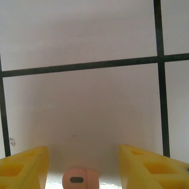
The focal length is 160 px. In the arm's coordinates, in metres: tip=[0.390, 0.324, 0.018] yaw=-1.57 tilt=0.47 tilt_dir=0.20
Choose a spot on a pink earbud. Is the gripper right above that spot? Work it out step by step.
Pink earbud: pixel (80, 180)
Spot straight below the gripper: (83, 151)
Gap right in the picture ~ -0.001 m
Gap up in the picture ~ -0.012 m
Picture right, in the arm's axes = (cos(yaw), sin(yaw)) = (cos(-1.57), sin(-1.57)) = (0.001, -1.000)
Picture up, in the arm's axes = (-sin(yaw), cos(yaw)) = (1.000, 0.001)
Move = gap right * picture right + gap up * picture up = -0.001 * (0.001, -1.000) + (-0.012) * (1.000, 0.001) = (-0.012, 0.001) m
Goal = tip + move = (0.390, 0.324) + (-0.012, 0.001) = (0.378, 0.325) m
Distance to move = sqrt((-0.012)**2 + 0.001**2) = 0.012 m
Lined up (within 0.02 m)? 0.012 < 0.02, so yes
